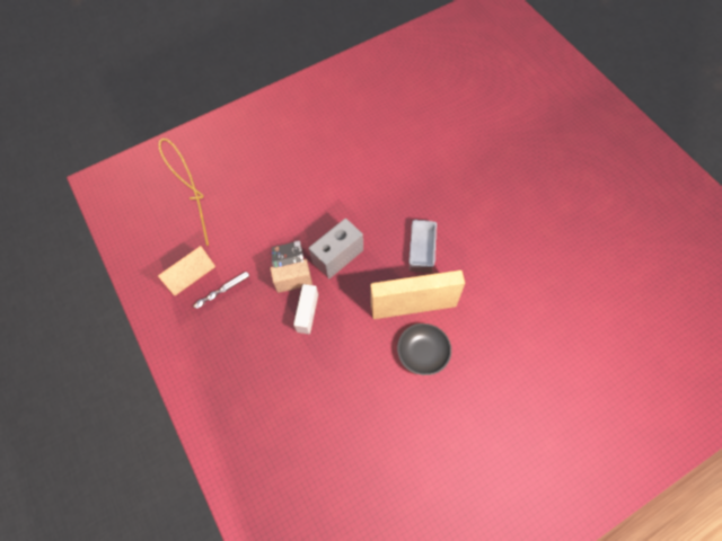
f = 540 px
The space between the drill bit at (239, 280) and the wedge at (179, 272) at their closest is 1.7 in.
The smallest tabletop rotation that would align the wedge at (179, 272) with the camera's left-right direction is 40°.
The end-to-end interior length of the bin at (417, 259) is 3.6 in.
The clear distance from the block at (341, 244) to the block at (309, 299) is 1.5 in.
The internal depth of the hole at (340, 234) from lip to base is 0.7 in.
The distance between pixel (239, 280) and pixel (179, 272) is 4.4 in.
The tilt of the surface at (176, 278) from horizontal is 66°.
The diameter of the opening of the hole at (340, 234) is 0.9 in.
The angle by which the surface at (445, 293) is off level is 90°.
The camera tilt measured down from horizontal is 65°.
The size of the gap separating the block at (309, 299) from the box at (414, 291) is 4.2 in.
